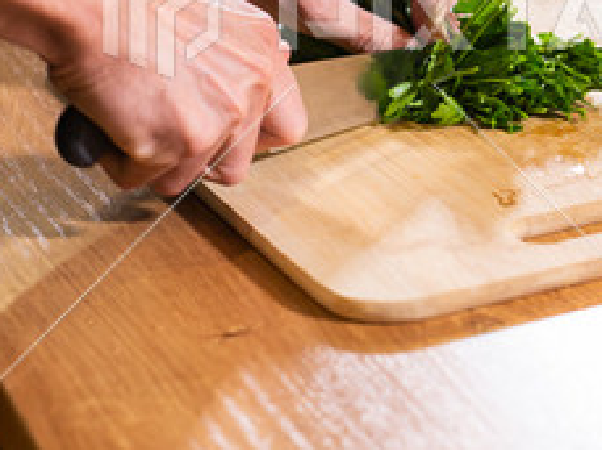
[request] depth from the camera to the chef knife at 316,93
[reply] Maybe 164 centimetres.
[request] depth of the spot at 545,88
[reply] Maybe 166 centimetres.
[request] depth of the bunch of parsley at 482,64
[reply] Maybe 165 centimetres.
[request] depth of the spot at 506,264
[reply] Maybe 150 centimetres.
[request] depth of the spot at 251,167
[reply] Maybe 160 centimetres.
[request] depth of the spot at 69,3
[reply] Maybe 150 centimetres.
